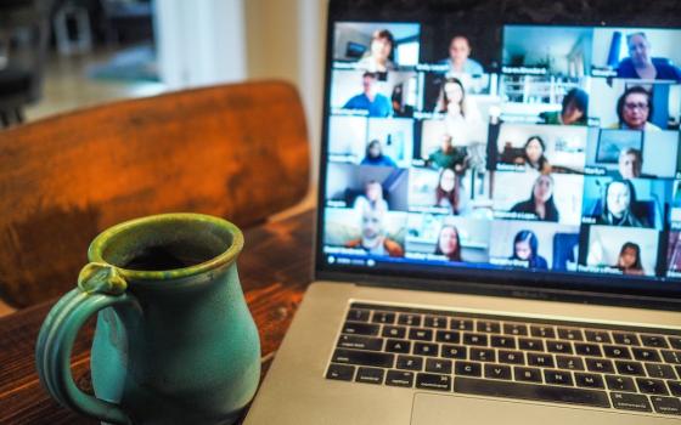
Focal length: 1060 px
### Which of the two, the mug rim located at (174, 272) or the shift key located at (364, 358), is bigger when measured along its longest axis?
Probably the mug rim.

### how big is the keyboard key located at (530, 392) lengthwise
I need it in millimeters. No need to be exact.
around 91 mm

